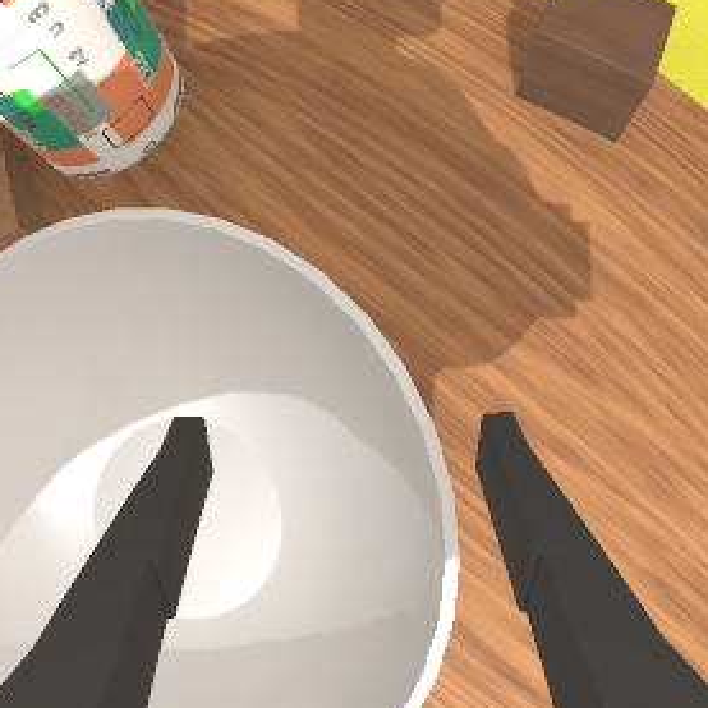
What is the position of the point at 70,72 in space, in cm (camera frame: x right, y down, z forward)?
(-8.5, -8.4, 15.1)

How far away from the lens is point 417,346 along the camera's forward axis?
19.4 centimetres

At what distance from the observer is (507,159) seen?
0.202 metres

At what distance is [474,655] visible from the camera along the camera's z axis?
0.580 ft

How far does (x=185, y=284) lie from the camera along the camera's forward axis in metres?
0.170

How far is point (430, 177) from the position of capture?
20.3cm

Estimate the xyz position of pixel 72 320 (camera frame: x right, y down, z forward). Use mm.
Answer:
(-89, -11, 175)

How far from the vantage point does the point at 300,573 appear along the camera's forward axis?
0.591 ft

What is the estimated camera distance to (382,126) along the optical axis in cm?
20.7

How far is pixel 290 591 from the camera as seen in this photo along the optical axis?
179mm

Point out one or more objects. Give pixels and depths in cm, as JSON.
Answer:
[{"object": "block", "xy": [596, 49], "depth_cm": 16.1}, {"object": "bowl", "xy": [282, 532], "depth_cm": 18.4}, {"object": "can", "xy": [26, 8], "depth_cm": 12.1}]
